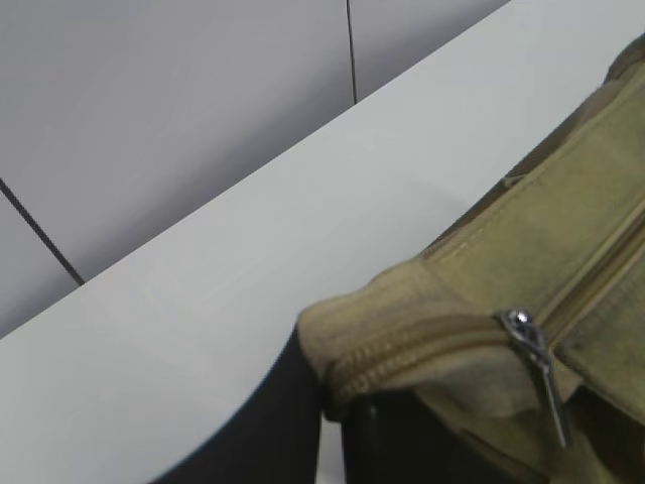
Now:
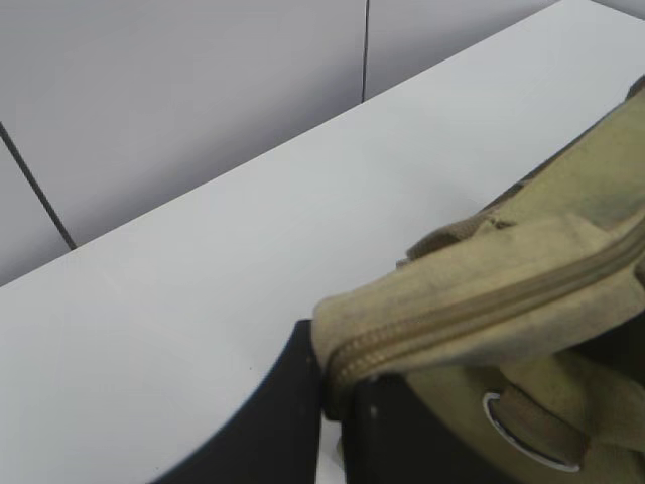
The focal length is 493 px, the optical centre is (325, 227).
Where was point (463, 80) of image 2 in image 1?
[453, 70]
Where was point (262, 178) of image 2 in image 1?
[260, 194]
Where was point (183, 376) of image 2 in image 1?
[197, 403]
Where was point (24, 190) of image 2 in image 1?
[25, 231]
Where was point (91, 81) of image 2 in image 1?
[78, 117]
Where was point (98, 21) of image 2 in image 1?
[78, 57]
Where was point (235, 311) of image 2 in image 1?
[243, 331]
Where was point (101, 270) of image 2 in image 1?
[107, 304]
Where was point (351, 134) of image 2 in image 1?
[345, 139]
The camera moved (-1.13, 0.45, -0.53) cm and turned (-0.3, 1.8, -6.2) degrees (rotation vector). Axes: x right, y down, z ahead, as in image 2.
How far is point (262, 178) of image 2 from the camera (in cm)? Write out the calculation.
Match in image 1: (260, 194)
Lens distortion: small
With the camera's turn undone = (260, 194) rotated by (0.3, -1.8, 6.2) degrees = (248, 184)
Disparity in x = 248 − 262 = -14 px
Pixels from centre = 248 − 325 = -77 px
Depth = (focal length × move right − pixels from centre × move ahead) / disparity = (493 × (-1.13) − (-77) × (-0.53)) / (-14) = (-557.09 − 40.81) / (-14) = -597.9 / (-14) = 42.7 cm
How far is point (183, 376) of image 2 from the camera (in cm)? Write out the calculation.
Match in image 1: (197, 403)
Lens distortion: small
With the camera's turn undone = (197, 403) rotated by (0.3, -1.8, 6.2) degrees = (162, 386)
Disparity in x = 162 − 183 = -21 px
Pixels from centre = 162 − 325 = -163 px
Depth = (focal length × move right − pixels from centre × move ahead) / disparity = (493 × (-1.13) − (-163) × (-0.53)) / (-21) = (-557.09 − 86.39) / (-21) = -643.48 / (-21) = 30.6 cm
